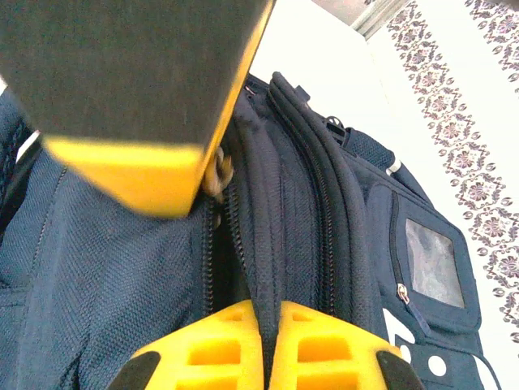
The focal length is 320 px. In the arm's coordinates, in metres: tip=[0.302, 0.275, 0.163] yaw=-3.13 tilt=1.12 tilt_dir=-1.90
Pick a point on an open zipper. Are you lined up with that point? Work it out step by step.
Open zipper: at (208, 244)
Going straight down, the gripper lands at: (163, 349)
Error right in the image ≈ -0.014 m (measured parallel to the ground, though from here the point appears right of the landing spot)
Error up in the image ≈ 0.024 m
Image right, in the arm's axes = (cos(yaw), sin(yaw)) = (cos(-3.13), sin(-3.13)) = (-1.000, -0.012)
Image up, in the arm's axes = (-sin(yaw), cos(yaw)) = (0.012, -1.000)
Move = error right · image right + error up · image up = -0.014 · (-1.000, -0.012) + 0.024 · (0.012, -1.000) = (0.014, -0.024) m
New position = tip + move = (0.302, 0.275) + (0.014, -0.024) = (0.316, 0.251) m
Distance to move = √(0.014² + (-0.024)²) = 0.028 m
Lined up (within 0.02 m)? 0.028 ≥ 0.02, so no
